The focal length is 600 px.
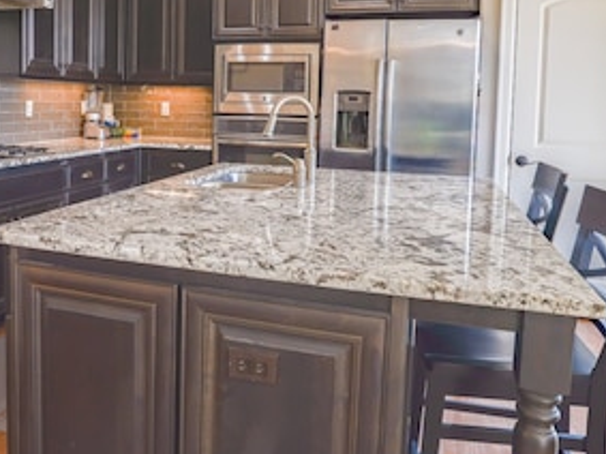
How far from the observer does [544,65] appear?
378 centimetres

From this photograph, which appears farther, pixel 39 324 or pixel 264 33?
pixel 264 33

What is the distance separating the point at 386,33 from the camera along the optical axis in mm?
3743

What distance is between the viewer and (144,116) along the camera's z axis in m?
4.88

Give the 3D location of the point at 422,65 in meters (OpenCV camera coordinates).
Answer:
(0.71, -1.00, 3.74)

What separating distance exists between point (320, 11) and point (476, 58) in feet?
3.33

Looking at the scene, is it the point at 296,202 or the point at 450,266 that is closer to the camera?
the point at 450,266

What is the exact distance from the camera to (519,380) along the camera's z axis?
1.24m

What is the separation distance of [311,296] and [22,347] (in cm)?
75

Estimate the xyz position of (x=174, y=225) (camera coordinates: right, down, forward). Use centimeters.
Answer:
(-32, -1, 147)

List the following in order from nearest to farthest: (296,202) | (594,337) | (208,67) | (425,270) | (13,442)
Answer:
(425,270)
(13,442)
(296,202)
(594,337)
(208,67)

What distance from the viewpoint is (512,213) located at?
1.95 metres

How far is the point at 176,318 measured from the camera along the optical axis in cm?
134

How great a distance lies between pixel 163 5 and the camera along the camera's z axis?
4.37 metres

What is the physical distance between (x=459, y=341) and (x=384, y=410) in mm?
483

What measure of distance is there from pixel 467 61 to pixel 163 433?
3.02m

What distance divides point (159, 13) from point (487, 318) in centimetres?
392

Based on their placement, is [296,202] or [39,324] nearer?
[39,324]

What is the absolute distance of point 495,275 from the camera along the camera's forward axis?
4.10ft

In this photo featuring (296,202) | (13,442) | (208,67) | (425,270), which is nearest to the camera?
(425,270)

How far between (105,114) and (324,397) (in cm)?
384

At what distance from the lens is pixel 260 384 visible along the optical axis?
133cm

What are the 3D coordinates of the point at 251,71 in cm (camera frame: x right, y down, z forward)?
(-36, -106, 400)
